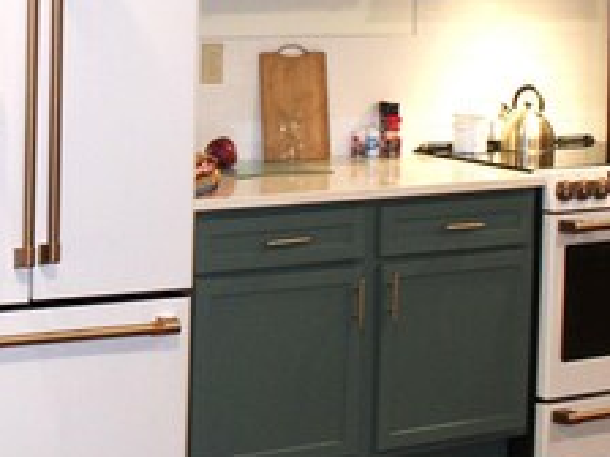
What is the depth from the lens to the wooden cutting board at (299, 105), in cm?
522.7
